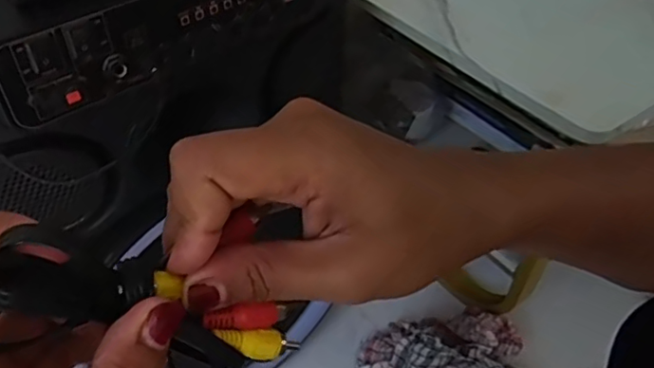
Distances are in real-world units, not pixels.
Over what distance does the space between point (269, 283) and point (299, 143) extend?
50 millimetres

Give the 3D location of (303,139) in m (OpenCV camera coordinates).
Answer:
(-0.008, -0.014, 0.179)

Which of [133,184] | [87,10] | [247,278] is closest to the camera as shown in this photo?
[247,278]

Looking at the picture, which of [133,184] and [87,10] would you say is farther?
[133,184]

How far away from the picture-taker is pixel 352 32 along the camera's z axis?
72.2 centimetres

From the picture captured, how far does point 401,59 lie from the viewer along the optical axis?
0.751 m

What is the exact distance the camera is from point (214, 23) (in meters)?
0.389

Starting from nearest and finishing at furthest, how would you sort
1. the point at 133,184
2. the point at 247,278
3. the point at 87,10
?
the point at 247,278 → the point at 87,10 → the point at 133,184

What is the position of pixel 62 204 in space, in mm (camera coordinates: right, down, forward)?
(-195, 15, 406)

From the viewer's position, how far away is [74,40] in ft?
1.090

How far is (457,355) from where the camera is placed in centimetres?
69.9

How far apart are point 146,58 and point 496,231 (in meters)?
0.243

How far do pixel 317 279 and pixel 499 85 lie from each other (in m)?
0.343

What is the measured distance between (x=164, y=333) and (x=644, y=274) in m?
0.262

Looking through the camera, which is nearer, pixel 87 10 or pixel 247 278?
pixel 247 278

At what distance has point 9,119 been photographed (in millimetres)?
332

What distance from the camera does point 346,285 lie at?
0.653ft

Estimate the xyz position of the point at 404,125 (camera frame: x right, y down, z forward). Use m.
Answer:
(0.097, -0.077, 0.781)

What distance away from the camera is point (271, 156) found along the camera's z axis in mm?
174

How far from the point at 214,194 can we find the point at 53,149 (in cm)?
25.8

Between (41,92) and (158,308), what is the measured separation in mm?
222

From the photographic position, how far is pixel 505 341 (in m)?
0.731
